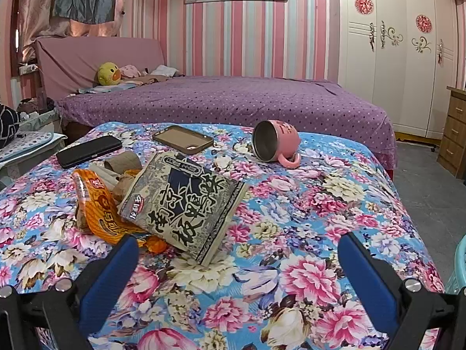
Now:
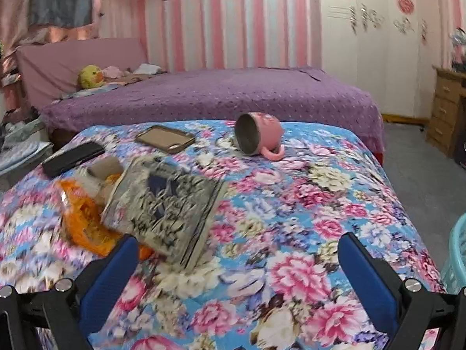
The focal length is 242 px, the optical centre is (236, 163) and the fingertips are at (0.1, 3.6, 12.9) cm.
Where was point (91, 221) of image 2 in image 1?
[107, 213]
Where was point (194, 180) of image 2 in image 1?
[215, 179]
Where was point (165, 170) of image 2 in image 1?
[187, 167]
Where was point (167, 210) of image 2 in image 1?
[187, 207]
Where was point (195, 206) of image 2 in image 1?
[215, 204]
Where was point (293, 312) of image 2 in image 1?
[303, 313]
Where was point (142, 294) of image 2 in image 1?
[154, 287]
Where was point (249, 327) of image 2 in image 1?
[260, 325]
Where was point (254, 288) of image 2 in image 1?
[267, 288]
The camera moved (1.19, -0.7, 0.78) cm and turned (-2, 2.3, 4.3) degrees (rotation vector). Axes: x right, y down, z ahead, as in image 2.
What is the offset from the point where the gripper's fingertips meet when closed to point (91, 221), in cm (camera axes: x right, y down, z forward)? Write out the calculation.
Match in image 1: (107, 213)
Lens distortion: too large to triangulate
Depth ≈ 22.6 cm
Right of the camera ≈ -16.0 cm
Down from the camera ≈ 6.4 cm
Offset = (right, down, depth) - fingertips = (-16.0, 6.4, 22.6) - (0.1, 3.6, 12.9) = (-16.1, 2.8, 9.7) cm
Between the fingers? no
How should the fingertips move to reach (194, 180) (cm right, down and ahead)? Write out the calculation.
Match in image 1: (215, 179)
Lens distortion: too large to triangulate
Depth ≈ 23.6 cm
Right of the camera = (x - centre x) · depth / focal length = (194 - 236) · 23.6 / 242 = -4.1 cm
Down from the camera = (y - centre y) · depth / focal length = (180 - 163) · 23.6 / 242 = 1.7 cm
Offset = (right, down, depth) - fingertips = (-4.1, 1.7, 23.6) - (0.1, 3.6, 12.9) = (-4.2, -1.9, 10.7) cm
Between the fingers? no
